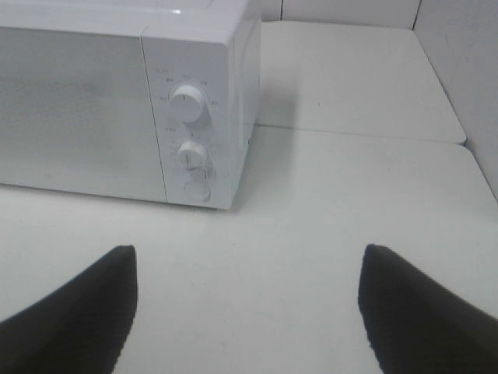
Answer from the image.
Tell me whether the knob seen at (187,100) is left or right of the end effector.
Answer:
left
Determine whether the microwave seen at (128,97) is within 190 millimetres of the end-effector fingertips. Write 1 for yes and 0 for no.
Answer:
0
how much distance between gripper fingers and the small round button seen at (198,191)
In mm, please. No need to be exact.
Answer:
~417 millimetres
I want to know how far the knob seen at (187,100) is from the camera. In mm, please. No need to be exact.
Answer:
~427 millimetres
